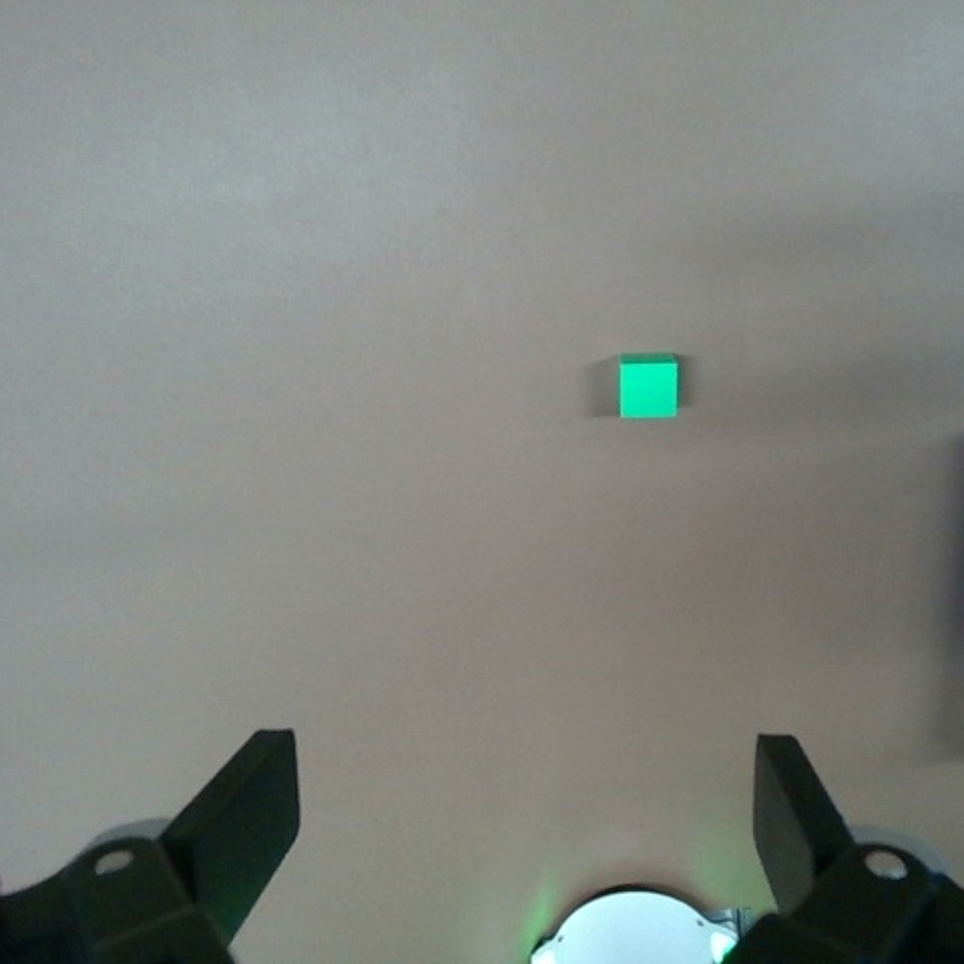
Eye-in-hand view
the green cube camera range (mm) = 499
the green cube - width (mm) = 37
